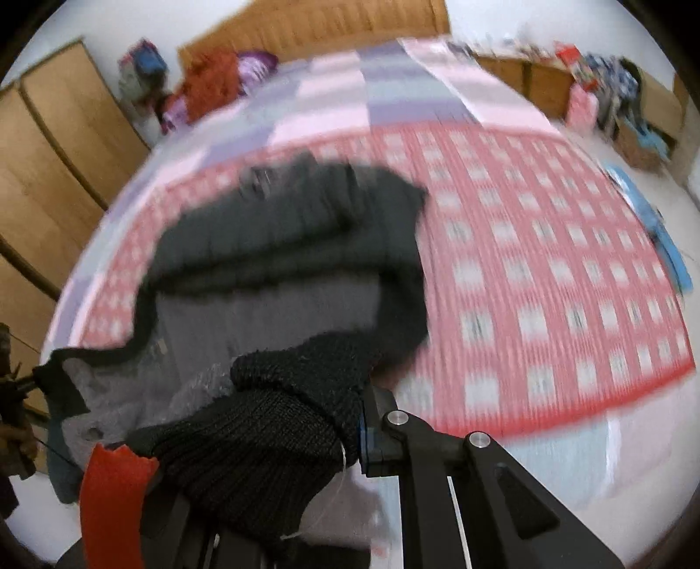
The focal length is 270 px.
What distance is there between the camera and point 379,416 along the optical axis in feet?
0.282

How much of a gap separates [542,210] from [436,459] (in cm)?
49.7

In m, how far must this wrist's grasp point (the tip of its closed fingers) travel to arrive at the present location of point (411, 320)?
0.175

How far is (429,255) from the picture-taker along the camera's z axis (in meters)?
0.372

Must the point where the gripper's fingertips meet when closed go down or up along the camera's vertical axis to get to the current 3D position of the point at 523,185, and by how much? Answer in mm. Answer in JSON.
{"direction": "up", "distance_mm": 254}

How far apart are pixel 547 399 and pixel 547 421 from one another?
26 mm

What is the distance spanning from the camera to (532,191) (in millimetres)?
397

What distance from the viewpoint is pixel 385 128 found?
0.606 meters

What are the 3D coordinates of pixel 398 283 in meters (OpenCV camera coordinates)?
(0.062, -0.015, 0.289)

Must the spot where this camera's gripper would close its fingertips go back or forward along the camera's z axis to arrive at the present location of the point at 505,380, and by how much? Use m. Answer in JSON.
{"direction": "forward", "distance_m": 0.133}

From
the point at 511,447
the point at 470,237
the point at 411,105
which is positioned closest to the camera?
the point at 511,447

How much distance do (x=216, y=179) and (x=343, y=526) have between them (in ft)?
2.760

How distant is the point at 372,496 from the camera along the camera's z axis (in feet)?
0.746

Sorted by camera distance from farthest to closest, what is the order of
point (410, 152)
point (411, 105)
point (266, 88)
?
point (266, 88) > point (411, 105) > point (410, 152)

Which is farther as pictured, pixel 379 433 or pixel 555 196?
pixel 555 196

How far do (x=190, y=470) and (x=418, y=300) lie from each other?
27.2 cm

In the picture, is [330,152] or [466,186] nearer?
[466,186]

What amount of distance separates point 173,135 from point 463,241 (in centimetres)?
180.9

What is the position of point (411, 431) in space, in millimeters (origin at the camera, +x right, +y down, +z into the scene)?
(22, 42, 74)

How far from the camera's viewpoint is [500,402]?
0.252 m

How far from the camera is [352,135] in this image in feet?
2.021

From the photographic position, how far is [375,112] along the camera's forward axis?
2.224 ft

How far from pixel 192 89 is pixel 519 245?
6.186 ft

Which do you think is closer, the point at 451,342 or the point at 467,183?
the point at 451,342

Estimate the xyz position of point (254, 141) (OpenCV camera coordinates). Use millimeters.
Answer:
(-289, -516, 756)

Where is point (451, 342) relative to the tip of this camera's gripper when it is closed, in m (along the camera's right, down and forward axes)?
(0.130, 0.019, 0.173)

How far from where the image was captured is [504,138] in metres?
0.507
